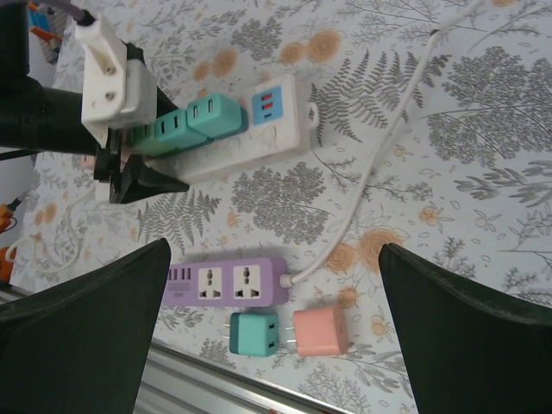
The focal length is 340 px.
(1) Going to the pink plug near [316, 331] after the purple power strip near [228, 282], would the gripper head right or left?
A) right B) left
Solution: A
(2) Suppose the purple power strip near [228, 282] is pushed on its right side, camera view. Does it slide toward the pink plug near [316, 331]?
A) yes B) no
Solution: B
